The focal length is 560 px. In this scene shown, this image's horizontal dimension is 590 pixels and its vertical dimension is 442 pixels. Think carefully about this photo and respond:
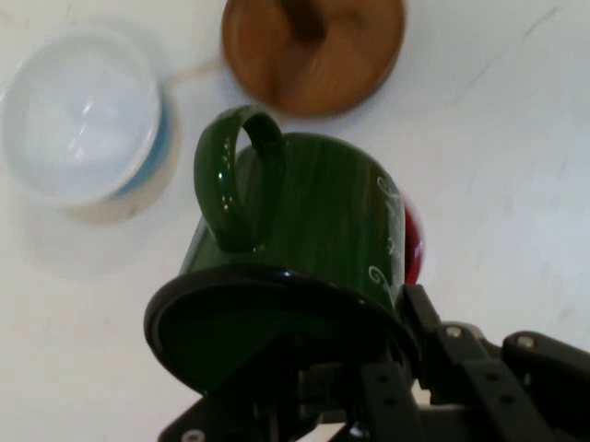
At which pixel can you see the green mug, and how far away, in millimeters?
[304,231], 145 millimeters

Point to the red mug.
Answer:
(415, 244)

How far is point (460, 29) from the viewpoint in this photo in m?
0.425

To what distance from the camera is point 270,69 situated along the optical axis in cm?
44.2

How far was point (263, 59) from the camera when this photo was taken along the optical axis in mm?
445

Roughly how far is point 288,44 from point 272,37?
0.049ft

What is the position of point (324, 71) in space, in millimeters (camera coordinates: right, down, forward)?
(23, -116, 432)

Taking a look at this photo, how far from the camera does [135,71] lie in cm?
45.1

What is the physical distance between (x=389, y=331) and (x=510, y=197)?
0.290m

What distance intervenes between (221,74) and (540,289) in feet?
0.990

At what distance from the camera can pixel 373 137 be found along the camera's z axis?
17.04 inches

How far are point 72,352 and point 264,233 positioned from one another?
40.5 cm

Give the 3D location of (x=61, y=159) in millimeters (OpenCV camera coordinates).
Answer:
(-199, -52, 477)

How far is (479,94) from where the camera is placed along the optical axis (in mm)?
414

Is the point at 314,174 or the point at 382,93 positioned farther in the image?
the point at 382,93

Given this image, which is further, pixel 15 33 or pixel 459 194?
pixel 15 33

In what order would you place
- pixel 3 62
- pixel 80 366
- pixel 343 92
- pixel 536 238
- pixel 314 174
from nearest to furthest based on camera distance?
pixel 314 174
pixel 536 238
pixel 343 92
pixel 80 366
pixel 3 62

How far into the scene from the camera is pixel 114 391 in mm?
470

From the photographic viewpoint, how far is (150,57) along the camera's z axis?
19.58 inches
